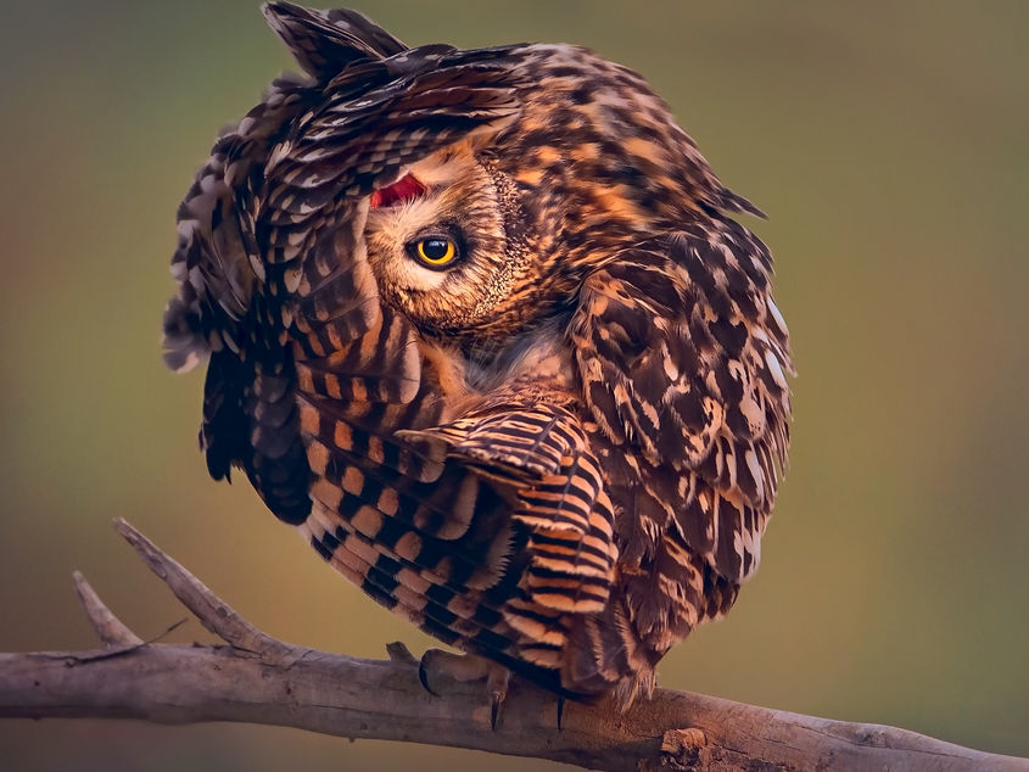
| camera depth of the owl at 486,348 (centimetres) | 56 |
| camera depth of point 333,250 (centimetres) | 54 |
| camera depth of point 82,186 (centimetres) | 60 |
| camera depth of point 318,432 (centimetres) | 53 |
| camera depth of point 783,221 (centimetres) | 64 |
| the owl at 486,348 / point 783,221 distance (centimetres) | 16 |
